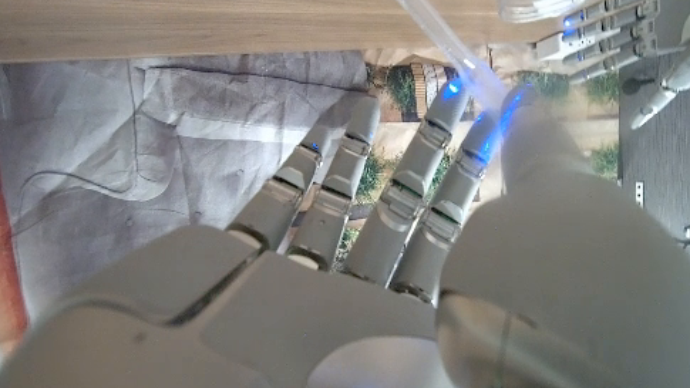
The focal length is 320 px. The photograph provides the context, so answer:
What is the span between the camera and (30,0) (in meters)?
0.391

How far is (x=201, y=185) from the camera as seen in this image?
0.621m

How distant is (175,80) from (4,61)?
216mm

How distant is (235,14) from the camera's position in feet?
1.554

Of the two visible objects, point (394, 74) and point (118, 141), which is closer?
point (118, 141)

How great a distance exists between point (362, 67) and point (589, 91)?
2.380ft

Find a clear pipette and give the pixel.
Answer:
[404, 2]

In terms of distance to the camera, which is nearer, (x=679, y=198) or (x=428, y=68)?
(x=428, y=68)

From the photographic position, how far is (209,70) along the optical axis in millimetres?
624

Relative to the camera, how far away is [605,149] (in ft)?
2.944

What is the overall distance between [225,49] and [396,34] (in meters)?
0.323

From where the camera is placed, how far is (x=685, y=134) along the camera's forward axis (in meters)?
1.427

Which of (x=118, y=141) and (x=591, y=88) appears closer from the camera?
(x=118, y=141)

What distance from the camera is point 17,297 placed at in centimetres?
56.5

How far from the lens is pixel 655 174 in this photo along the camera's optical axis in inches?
61.86

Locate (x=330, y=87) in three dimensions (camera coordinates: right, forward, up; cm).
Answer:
(-2.6, 68.7, 21.1)

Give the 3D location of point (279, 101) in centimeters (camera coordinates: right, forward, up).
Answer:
(-12.7, 66.0, 17.2)

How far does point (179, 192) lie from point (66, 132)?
18.5 cm
